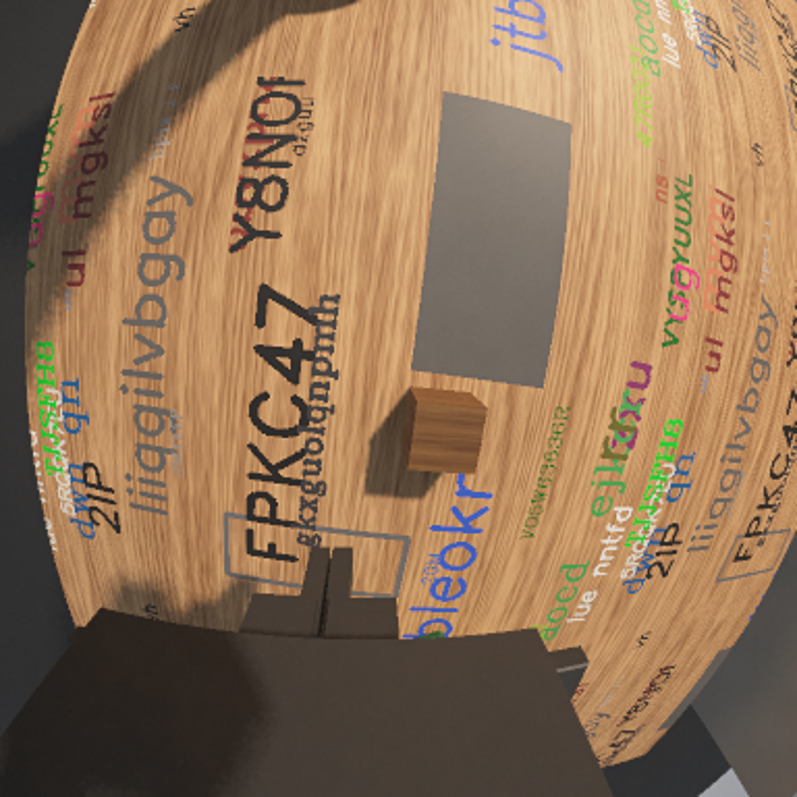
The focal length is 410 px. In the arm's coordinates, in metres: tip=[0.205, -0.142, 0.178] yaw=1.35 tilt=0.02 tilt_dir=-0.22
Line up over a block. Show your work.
Block: pixel (443, 430)
Going straight down, the gripper lands at: (345, 458)
Gap right in the image ≈ 0.040 m
Gap up in the image ≈ 0.023 m
Image right, in the arm's axes = (cos(yaw), sin(yaw)) = (cos(1.35), sin(1.35)) = (0.219, 0.976)
Image up, in the arm's axes = (-sin(yaw), cos(yaw)) = (-0.976, 0.219)
Move = gap right · image right + gap up · image up = 0.040 · (0.219, 0.976) + 0.023 · (-0.976, 0.219) = (-0.014, 0.044) m
Target = tip + move = (0.205, -0.142) + (-0.014, 0.044) = (0.191, -0.098) m
Distance to move = √((-0.014)² + 0.044²) = 0.046 m
Lined up already (within 0.02 m)? 0.046 ≥ 0.02, so no
